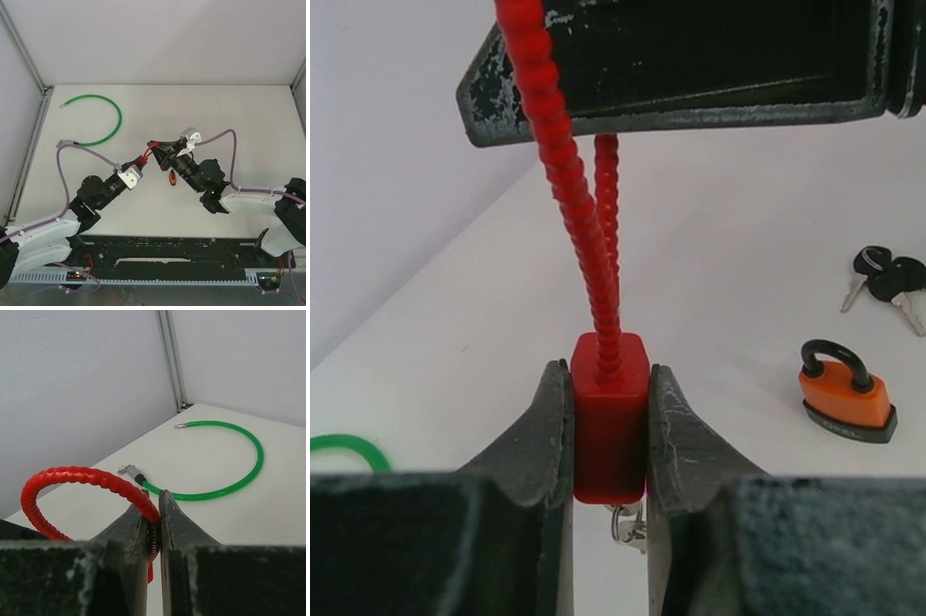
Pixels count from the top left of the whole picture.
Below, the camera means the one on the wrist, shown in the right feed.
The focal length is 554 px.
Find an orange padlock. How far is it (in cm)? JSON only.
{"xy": [845, 394], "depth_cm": 27.6}
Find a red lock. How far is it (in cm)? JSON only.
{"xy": [608, 429], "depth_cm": 12.0}
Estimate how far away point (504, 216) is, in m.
0.627
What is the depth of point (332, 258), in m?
0.576
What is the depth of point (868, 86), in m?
0.091
